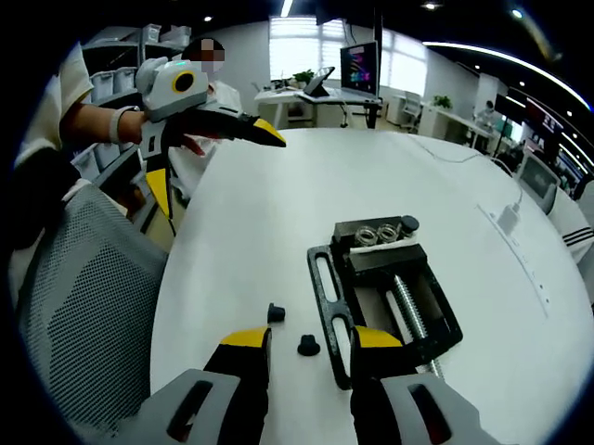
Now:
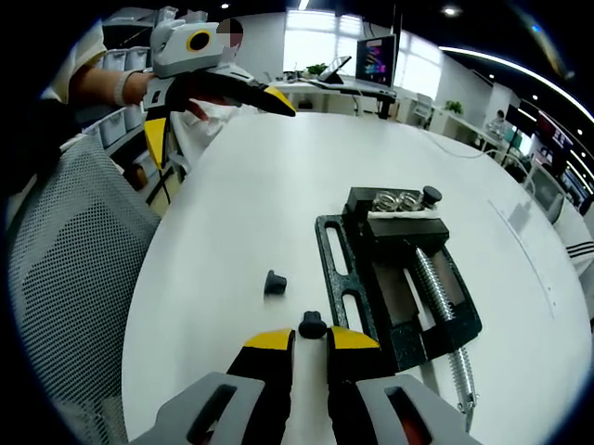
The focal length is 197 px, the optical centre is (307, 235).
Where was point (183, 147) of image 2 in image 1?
[178, 171]
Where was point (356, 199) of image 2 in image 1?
[340, 235]
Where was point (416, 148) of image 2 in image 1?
[403, 158]
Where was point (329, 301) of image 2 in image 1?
[322, 325]
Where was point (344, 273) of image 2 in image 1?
[334, 299]
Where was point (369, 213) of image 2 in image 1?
[351, 249]
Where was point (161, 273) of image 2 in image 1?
[176, 308]
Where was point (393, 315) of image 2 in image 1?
hidden
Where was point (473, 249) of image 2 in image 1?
[458, 261]
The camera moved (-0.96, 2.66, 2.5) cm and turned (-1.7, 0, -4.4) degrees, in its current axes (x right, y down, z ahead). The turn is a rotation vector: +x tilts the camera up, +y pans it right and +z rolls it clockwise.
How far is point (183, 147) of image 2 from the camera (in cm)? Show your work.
Match in image 1: (178, 171)
Lens distortion: too large to triangulate
Estimated depth ≈ 57.0 cm
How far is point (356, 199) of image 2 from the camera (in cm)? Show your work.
Match in image 1: (340, 235)
Lens distortion: small
Corrected for the turn = (340, 235) rotated by (1.7, 0, 4.4) degrees = (340, 232)
Shift in y = 232 - 199 = 33 px
Pixels from centre = 232 - 235 = -3 px
Depth = (focal length · move down - pixels from centre · move ahead) / shift = (197 · 2.66 - (-3) · 2.5) / 33 = (524.02 - (-7.5)) / 33 = 531.52 / 33 = 16.1 cm
